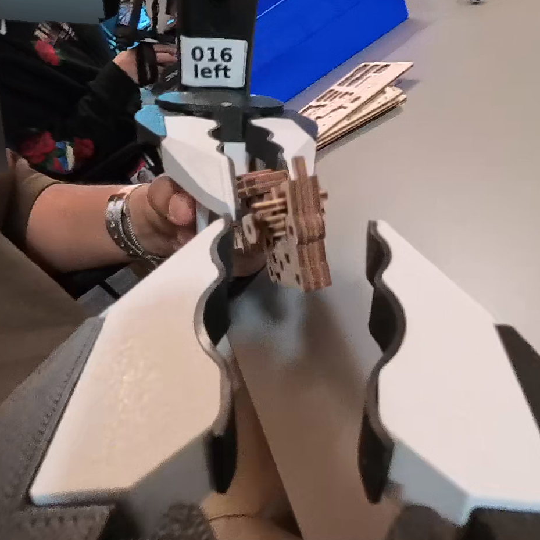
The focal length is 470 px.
Estimate how far from the lens point (x=367, y=11) is. Roughly is fine.
about 57 cm

How far from the camera would you say the model at (x=297, y=237) is? Roughly is fine.
about 14 cm

Tell me which of point (x=3, y=242) and point (x=212, y=20) sits nearer to the lens.
point (x=212, y=20)

The model at (x=297, y=237) and point (x=212, y=20): distance? Roughly is fine.
about 19 cm

I need the actual distance from point (x=62, y=104) to point (x=120, y=63), not the on-screen one. Roughly is fine.
about 15 cm

